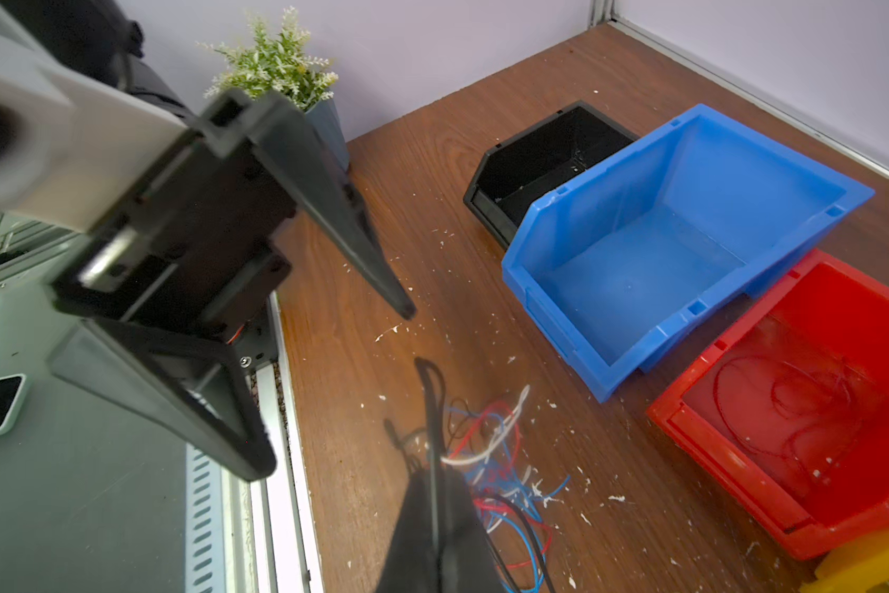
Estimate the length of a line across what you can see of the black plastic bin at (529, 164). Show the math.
True span ≈ 18.9 cm
Edge pixels: (476, 216), (599, 113)
Span in the image = √((599 − 476)² + (216 − 113)²) = 160 px
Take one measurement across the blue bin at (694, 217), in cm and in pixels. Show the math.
True span ≈ 16.3 cm
Edge pixels: (627, 147), (731, 298)
Span in the image = √((731 − 627)² + (298 − 147)²) = 183 px
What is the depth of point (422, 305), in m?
0.436
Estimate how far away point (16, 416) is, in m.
0.471
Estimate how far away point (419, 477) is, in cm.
8.9
